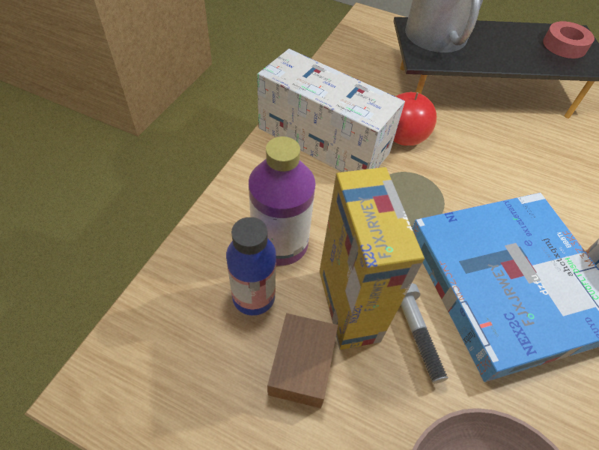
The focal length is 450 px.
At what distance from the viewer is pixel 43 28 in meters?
1.269

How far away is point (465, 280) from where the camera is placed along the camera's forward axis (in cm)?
46.0

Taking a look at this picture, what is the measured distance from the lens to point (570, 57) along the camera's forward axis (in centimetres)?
62.0

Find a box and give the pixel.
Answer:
(512, 283)

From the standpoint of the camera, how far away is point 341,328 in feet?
1.392

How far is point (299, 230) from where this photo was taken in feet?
1.483

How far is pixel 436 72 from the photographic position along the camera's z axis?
23.27 inches

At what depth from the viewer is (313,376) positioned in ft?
1.306

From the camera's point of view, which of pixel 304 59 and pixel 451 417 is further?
pixel 304 59

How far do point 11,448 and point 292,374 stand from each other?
33.62 inches

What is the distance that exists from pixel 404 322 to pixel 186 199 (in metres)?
0.985

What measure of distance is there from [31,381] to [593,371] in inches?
42.08

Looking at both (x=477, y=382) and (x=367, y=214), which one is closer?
(x=367, y=214)

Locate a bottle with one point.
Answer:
(284,199)

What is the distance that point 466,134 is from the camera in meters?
0.636

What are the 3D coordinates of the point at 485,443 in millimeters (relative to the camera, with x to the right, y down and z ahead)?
(159, 187, 388)

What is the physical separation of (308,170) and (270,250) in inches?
3.40

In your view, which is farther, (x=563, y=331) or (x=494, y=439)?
(x=563, y=331)

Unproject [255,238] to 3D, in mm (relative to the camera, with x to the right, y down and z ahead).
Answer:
(-36, 11, 375)
